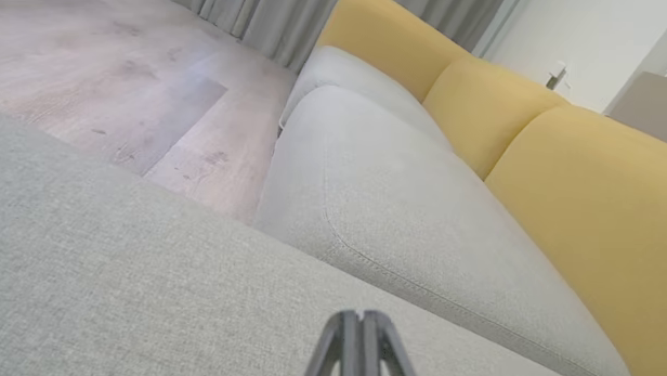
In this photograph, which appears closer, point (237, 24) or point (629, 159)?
point (629, 159)

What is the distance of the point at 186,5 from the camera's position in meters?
3.483

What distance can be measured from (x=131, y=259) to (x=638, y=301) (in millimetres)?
869

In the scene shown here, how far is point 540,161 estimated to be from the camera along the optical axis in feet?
4.730

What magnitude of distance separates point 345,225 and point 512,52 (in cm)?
256.6

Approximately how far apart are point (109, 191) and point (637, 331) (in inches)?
33.05

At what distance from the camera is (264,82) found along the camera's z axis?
2.823 metres

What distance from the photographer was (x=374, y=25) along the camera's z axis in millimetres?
2746

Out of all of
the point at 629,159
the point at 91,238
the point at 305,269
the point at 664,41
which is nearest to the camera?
the point at 91,238

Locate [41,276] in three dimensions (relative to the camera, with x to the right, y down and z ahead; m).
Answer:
(-0.132, 0.040, 0.239)

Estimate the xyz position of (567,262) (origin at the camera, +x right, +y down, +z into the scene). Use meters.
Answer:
(0.497, 0.156, 1.094)

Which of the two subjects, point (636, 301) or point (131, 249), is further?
point (636, 301)

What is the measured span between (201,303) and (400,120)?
128.8 cm

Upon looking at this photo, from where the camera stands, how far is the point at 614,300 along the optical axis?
3.005 ft

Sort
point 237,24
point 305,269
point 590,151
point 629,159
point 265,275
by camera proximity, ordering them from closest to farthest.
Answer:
point 265,275 → point 305,269 → point 629,159 → point 590,151 → point 237,24

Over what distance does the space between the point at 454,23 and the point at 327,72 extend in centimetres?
199.4

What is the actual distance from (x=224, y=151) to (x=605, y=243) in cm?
108.9

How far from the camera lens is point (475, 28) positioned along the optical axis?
3.570 meters

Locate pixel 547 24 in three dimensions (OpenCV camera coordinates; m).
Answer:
(1.040, -0.786, 2.699)

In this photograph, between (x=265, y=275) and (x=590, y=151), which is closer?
(x=265, y=275)

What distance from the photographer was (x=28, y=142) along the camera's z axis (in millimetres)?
372

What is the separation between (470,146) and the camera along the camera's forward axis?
6.197 feet

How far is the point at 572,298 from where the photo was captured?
85.5 cm
